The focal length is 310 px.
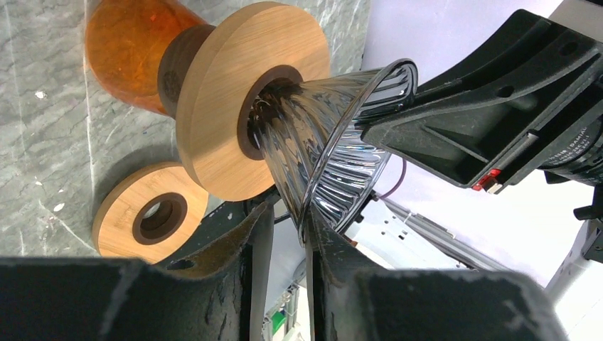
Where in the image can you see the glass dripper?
(320, 135)

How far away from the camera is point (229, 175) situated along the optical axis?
179 mm

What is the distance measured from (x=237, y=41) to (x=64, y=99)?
0.529 ft

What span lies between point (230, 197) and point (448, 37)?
1.665ft

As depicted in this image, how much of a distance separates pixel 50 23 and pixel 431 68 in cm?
55.7

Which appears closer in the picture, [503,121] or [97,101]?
[503,121]

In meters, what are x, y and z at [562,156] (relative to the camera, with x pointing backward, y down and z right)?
(-0.196, -0.010, 0.170)

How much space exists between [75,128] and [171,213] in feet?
0.433

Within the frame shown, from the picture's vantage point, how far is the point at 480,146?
0.188 m

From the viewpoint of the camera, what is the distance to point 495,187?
0.648ft

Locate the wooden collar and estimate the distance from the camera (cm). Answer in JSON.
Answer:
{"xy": [221, 92], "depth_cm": 14.5}

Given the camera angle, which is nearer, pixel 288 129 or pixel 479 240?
pixel 288 129

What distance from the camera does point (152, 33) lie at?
23.4cm

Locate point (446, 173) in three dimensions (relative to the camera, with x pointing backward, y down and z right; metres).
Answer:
(-0.203, 0.001, 0.097)

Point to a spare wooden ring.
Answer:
(146, 213)

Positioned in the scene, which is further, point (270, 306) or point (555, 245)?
point (270, 306)

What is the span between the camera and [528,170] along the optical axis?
189mm

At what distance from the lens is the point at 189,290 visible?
4.3cm

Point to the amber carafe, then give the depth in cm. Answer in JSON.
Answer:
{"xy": [128, 49], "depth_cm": 22.4}

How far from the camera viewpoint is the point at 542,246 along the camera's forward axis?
2.047 feet

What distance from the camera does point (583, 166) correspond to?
0.675 feet
